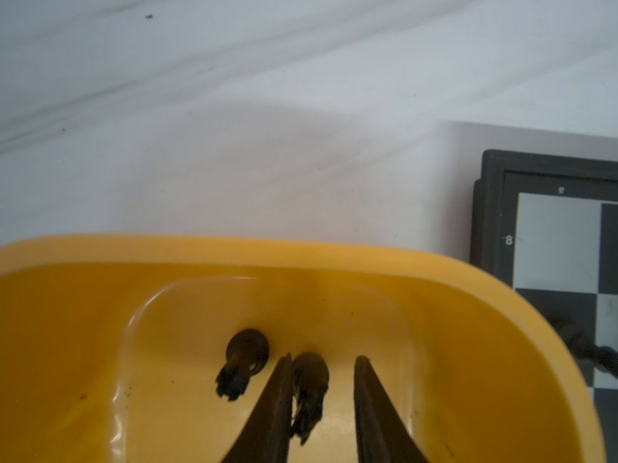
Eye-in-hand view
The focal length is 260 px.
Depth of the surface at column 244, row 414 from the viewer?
11.8 centimeters

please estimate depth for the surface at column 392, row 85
12.0 centimeters

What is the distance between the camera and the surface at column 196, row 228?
12.1 centimeters

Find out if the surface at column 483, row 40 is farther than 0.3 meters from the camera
no

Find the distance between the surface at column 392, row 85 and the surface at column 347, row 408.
14.0 centimeters

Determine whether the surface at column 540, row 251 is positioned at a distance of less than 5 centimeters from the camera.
no

